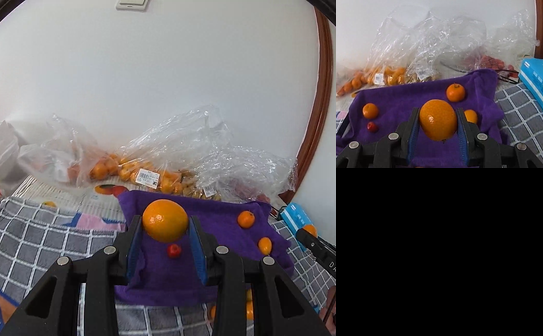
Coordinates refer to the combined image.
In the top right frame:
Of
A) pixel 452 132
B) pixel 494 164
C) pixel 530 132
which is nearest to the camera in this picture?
pixel 494 164

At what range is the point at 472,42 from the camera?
0.292 meters

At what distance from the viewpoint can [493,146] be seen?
0.069 m

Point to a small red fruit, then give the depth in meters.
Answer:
[372, 126], 0.255 meters

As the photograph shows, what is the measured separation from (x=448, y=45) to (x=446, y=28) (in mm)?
86

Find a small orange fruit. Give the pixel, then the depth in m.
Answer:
(471, 116), 0.231 m

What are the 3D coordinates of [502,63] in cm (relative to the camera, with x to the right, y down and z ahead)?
(18.8, -6.1, 36.1)

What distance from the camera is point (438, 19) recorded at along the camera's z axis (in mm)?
395

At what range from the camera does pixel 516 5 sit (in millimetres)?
372

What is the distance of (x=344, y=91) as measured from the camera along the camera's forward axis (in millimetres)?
413

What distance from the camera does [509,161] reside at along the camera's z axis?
6.4 cm

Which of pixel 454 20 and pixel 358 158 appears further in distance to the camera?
pixel 454 20

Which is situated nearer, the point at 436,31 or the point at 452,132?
the point at 452,132

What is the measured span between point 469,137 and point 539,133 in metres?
0.201

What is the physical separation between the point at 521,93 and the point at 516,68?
0.409 feet

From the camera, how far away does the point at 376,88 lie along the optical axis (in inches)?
13.72

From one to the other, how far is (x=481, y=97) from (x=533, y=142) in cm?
14.0

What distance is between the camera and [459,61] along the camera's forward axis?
35.0 centimetres

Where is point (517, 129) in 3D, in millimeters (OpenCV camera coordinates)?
(149, 89, 212)
